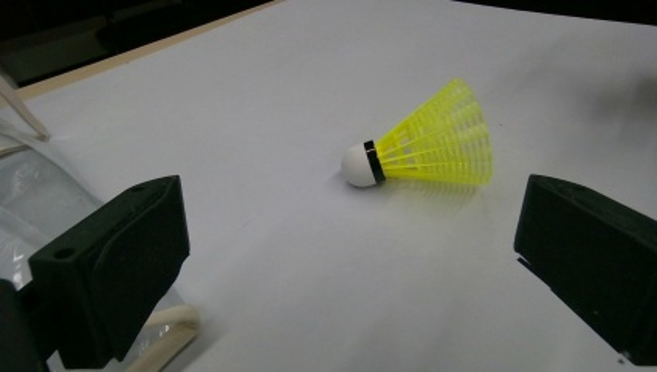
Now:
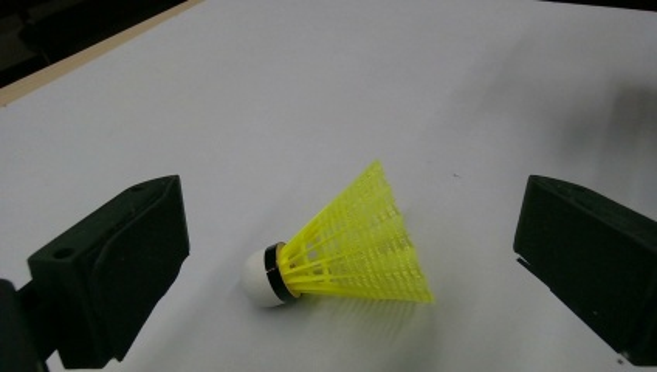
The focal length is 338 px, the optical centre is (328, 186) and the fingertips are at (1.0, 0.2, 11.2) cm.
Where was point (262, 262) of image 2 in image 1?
[363, 149]
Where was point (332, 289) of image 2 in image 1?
[417, 174]
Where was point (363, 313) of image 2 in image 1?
[432, 198]
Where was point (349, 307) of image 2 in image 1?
[421, 193]
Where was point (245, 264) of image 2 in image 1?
[348, 150]
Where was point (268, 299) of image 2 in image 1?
[365, 180]
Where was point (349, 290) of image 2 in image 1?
[429, 175]
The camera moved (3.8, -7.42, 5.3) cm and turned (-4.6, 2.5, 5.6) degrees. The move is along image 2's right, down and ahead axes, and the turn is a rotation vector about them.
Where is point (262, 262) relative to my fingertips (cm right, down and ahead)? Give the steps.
In image 1: (363, 149)
Lens distortion: small
Corrected for the turn = (363, 149) rotated by (4.6, -2.5, -5.6) degrees = (343, 119)
Parallax in y = 119 - 262 = -143 px
Pixels from centre = 119 - 186 = -67 px
Depth = (focal length · move down - pixels from centre · move ahead) / parallax = (338 · (-7.42) - (-67) · 5.3) / (-143) = (-2507.96 - (-355.1)) / (-143) = -2152.86 / (-143) = 15.1 cm
Right of the camera = (x - centre x) · depth / focal length = (262 - 328) · 15.1 / 338 = -2.9 cm
Down from the camera = (y - centre y) · depth / focal length = (262 - 186) · 15.1 / 338 = 3.4 cm
Offset = (right, down, depth) - fingertips = (-2.9, 3.4, 15.1) - (1.0, 0.2, 11.2) = (-3.9, 3.2, 3.9) cm
Between the fingers? no
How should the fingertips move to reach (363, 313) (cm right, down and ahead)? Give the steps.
In image 1: (432, 198)
Lens distortion: small
Corrected for the turn = (432, 198) rotated by (4.6, -2.5, -5.6) degrees = (416, 162)
Parallax in y = 162 - 313 = -151 px
Pixels from centre = 162 - 186 = -24 px
Depth = (focal length · move down - pixels from centre · move ahead) / parallax = (338 · (-7.42) - (-24) · 5.3) / (-151) = (-2507.96 - (-127.2)) / (-151) = -2380.76 / (-151) = 15.8 cm
Right of the camera = (x - centre x) · depth / focal length = (363 - 328) · 15.8 / 338 = 1.6 cm
Down from the camera = (y - centre y) · depth / focal length = (313 - 186) · 15.8 / 338 = 5.9 cm
Offset = (right, down, depth) - fingertips = (1.6, 5.9, 15.8) - (1.0, 0.2, 11.2) = (0.6, 5.7, 4.6) cm
Between the fingers? no
